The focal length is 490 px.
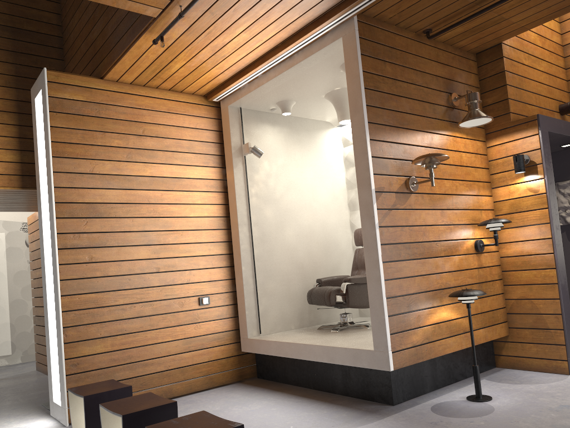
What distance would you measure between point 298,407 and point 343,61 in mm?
2998

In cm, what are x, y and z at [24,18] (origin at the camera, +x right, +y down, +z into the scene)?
(-283, -239, 537)

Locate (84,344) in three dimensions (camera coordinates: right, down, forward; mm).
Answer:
(-1735, 918, 4274)

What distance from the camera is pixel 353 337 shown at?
4.48 metres

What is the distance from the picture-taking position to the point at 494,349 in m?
4.81

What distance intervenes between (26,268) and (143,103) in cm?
476

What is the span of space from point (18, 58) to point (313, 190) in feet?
11.6

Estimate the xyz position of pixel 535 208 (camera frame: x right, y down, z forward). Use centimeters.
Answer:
(227, -27, 445)

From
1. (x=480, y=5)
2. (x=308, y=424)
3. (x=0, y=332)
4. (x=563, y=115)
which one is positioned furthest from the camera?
(x=0, y=332)

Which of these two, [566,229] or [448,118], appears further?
[566,229]

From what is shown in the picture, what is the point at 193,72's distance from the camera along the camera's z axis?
4.65 metres

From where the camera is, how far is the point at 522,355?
15.1 feet

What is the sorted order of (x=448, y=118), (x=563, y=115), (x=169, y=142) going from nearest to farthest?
(x=448, y=118) → (x=169, y=142) → (x=563, y=115)

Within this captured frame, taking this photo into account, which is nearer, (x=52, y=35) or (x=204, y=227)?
(x=204, y=227)

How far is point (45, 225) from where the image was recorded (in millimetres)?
4463

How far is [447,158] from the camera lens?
3.85 meters

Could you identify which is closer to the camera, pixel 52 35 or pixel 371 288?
pixel 371 288

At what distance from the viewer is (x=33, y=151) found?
5.30 metres

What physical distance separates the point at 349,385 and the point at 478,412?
1.08 meters

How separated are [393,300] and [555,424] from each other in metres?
1.29

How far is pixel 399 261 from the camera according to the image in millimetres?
3841

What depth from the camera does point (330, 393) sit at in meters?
4.42

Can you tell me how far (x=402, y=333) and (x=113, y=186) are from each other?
2.88 m
